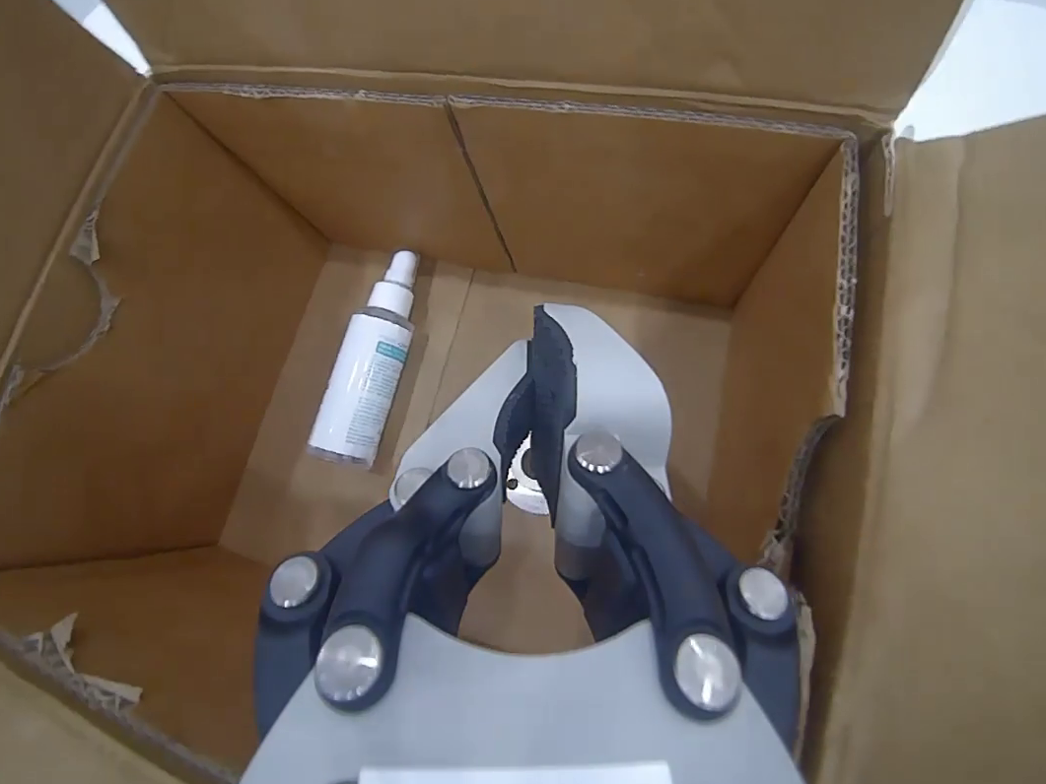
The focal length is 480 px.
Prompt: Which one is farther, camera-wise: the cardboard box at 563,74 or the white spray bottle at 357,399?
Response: the white spray bottle

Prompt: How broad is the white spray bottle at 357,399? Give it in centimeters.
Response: Around 4 cm across.

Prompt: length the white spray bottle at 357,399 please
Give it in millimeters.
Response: Somewhere around 137 mm.

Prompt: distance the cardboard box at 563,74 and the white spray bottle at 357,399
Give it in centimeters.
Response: Best guess: 21 cm.

